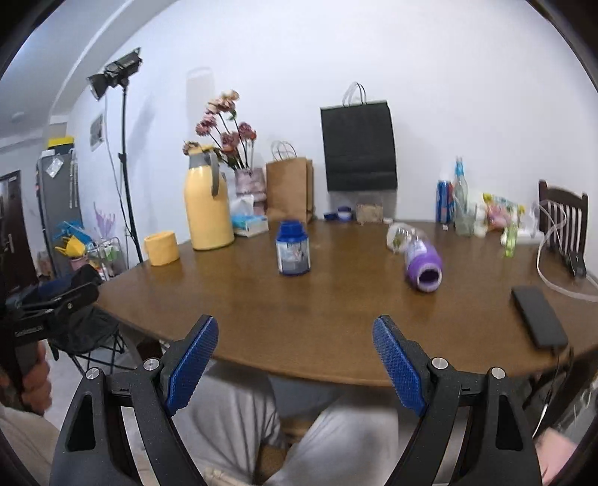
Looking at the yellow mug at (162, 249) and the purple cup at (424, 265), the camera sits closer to the purple cup.
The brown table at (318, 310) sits 32 cm from the camera.
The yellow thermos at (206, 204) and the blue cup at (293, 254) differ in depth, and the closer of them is the blue cup.
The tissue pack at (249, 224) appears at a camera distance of 74 cm.
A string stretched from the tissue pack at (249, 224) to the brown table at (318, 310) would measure 49 cm.
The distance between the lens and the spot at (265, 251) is 60 cm.
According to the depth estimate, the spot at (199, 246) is 65 cm from the camera.
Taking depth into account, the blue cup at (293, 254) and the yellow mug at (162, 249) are 37 cm apart.
